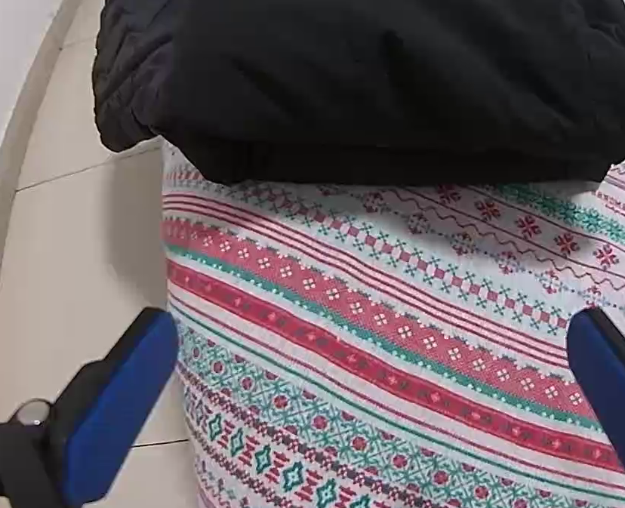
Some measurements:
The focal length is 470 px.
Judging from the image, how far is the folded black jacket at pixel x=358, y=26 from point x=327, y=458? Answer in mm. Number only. 220
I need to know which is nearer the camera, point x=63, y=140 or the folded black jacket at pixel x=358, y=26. folded black jacket at pixel x=358, y=26
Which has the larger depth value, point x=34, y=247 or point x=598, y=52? point x=34, y=247
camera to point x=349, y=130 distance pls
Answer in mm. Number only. 250
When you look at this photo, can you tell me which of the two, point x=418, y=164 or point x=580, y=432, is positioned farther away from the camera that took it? point x=418, y=164
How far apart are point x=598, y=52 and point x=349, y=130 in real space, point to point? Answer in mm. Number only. 142
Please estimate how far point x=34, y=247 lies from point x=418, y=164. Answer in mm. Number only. 903
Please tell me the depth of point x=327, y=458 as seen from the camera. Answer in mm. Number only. 210
